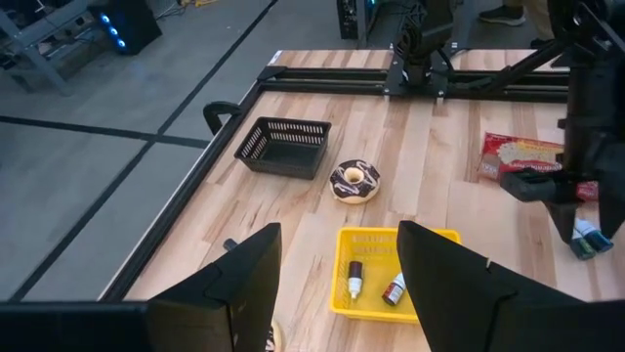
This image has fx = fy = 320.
which of the chocolate donut and the yellow basket at (365, 243) does the camera see from farther away
A) the yellow basket
B) the chocolate donut
B)
which of the black basket at (285, 142) and the small bottle at (354, 282) does the camera see from farther away
A) the black basket
B) the small bottle
A)
What's the chocolate donut's width?
A) 1.5 inches
B) 3.1 inches
C) 6.7 inches
B)
